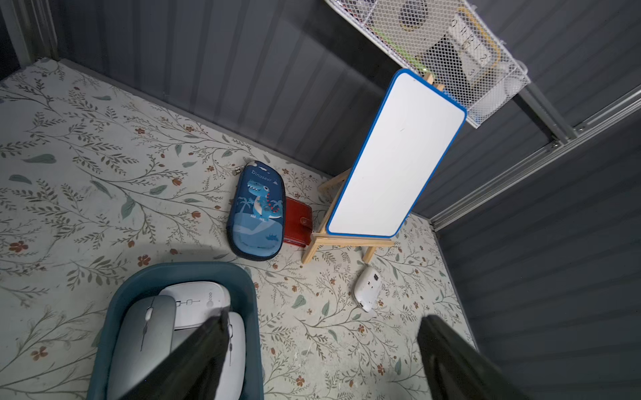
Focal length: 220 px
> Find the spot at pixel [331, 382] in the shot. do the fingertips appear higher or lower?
higher
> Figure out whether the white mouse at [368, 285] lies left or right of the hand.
right
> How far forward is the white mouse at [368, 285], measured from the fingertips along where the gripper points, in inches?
roughly 12.1in
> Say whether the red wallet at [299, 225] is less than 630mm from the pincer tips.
yes
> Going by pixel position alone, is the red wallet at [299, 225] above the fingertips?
yes
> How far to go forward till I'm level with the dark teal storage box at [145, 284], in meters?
roughly 0.152m
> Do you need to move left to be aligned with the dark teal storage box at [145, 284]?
yes
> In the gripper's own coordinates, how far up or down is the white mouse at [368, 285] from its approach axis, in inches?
down 11.9in
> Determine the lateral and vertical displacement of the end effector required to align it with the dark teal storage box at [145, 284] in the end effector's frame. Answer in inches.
left 8.9in, down 5.3in
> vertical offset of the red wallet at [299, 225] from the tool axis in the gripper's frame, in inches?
down 7.5in
